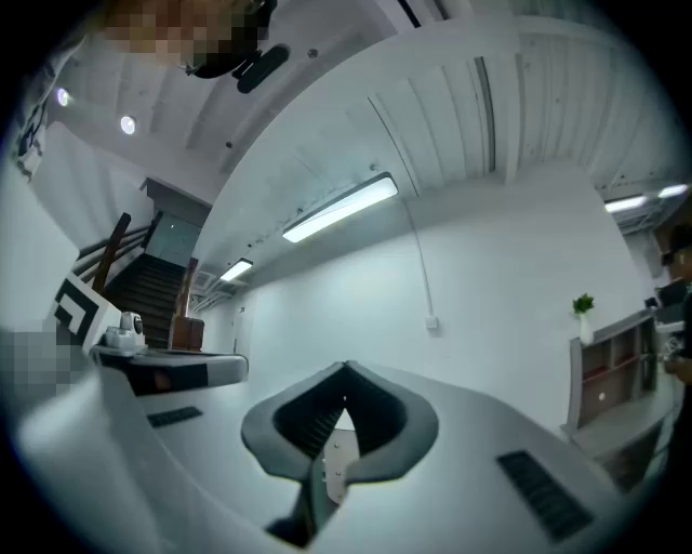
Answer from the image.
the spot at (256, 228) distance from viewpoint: 191.1 cm
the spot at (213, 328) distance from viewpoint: 420.5 cm
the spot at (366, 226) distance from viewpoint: 179.7 cm
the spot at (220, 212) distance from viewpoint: 153.9 cm
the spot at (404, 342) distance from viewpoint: 122.1 cm
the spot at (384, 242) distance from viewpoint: 159.8 cm
